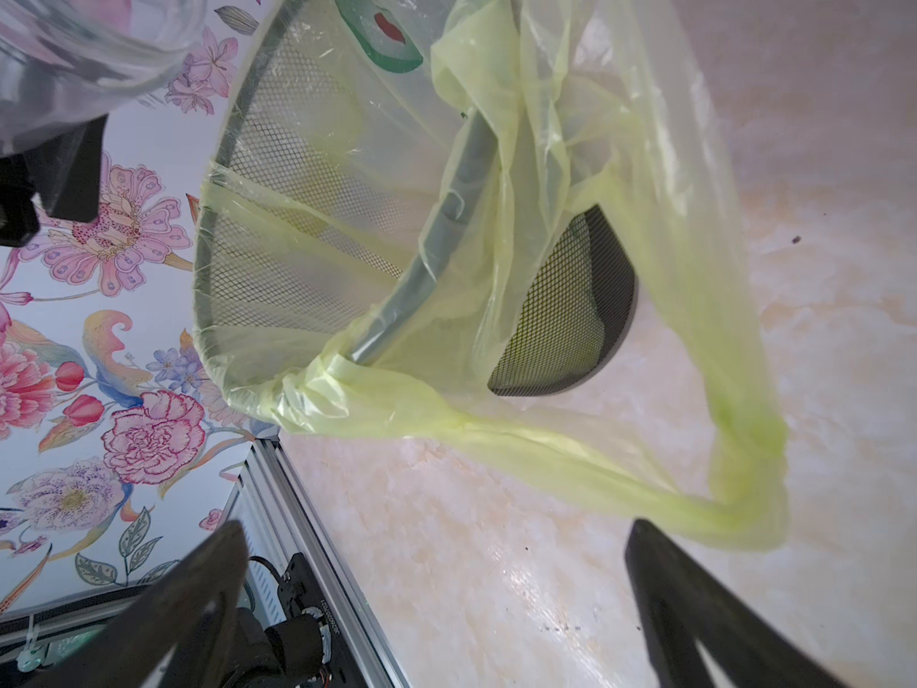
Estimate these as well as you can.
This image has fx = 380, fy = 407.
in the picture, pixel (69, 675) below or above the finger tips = below
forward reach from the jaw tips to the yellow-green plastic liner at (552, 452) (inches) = 1.5
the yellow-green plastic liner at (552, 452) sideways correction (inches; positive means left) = -1.6
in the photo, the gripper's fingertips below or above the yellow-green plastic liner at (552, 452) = below
